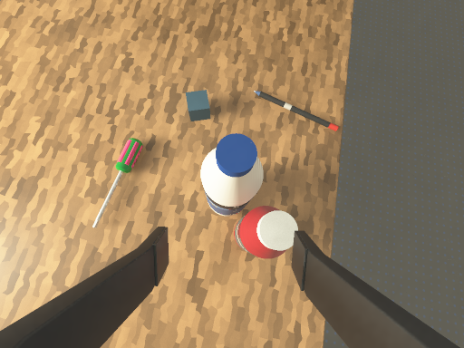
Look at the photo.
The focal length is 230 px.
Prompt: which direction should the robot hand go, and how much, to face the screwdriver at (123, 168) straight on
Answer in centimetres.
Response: Left: 15.0 cm, up: 0.9 cm.

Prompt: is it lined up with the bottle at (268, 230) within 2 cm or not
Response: No.

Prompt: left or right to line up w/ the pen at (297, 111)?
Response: Right.

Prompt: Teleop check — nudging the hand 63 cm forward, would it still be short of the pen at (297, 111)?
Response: No.

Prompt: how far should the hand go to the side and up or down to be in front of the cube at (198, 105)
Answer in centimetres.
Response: Left: 5.1 cm, up: 9.5 cm.

